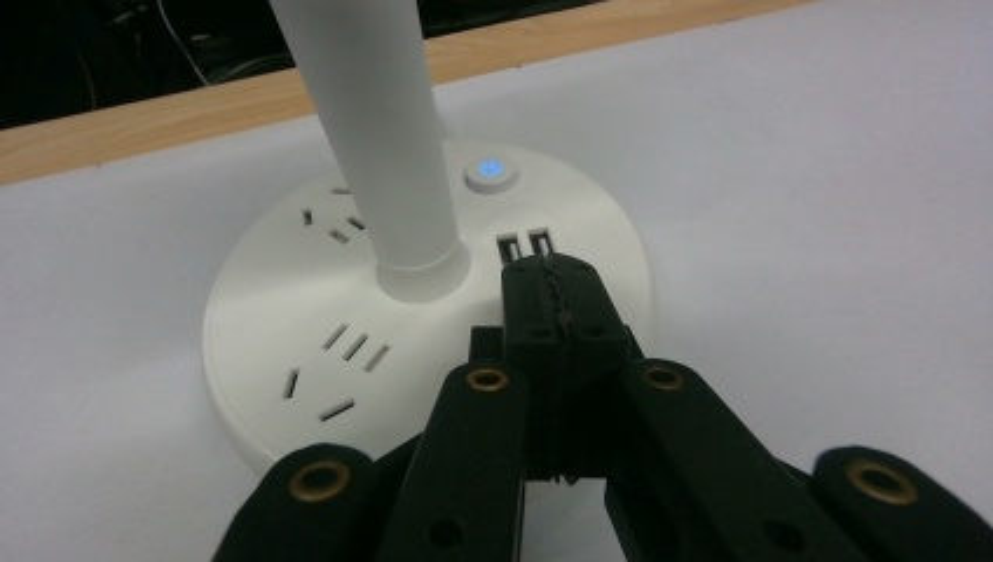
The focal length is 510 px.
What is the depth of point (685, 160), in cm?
20.0
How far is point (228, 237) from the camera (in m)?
0.191
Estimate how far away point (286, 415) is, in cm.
11.1
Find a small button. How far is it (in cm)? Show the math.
Location: (490, 172)
Opposite edges: (464, 175), (518, 175)
Size in pixels = 518 - 464 = 54 px
Actual size ≈ 1.6 cm
Depth = focal length × actual size / size in pixels = 510 × 1.6 / 54 = 15.1 cm
